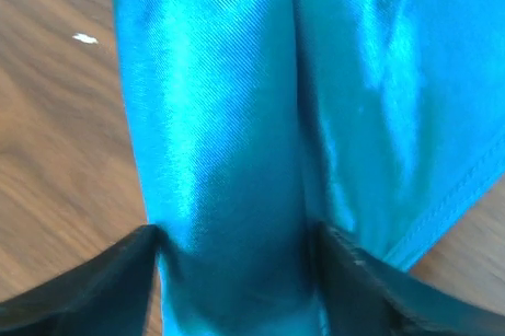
Q: The cloth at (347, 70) is to the right of the end effector, true?
A: yes
Q: Depth of the cloth from the viewer in inches?
A: 4.9 inches
